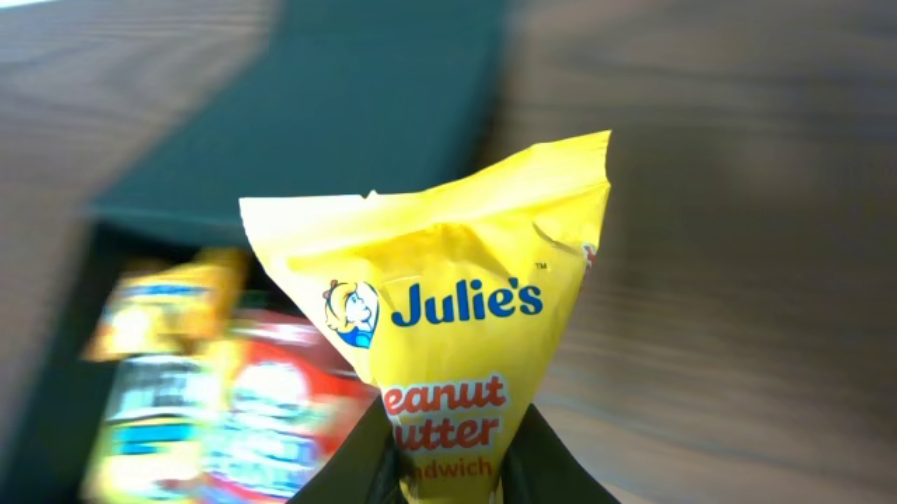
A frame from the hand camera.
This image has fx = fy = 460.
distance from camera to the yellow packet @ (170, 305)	0.228 m.
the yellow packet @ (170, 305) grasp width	0.043 m.
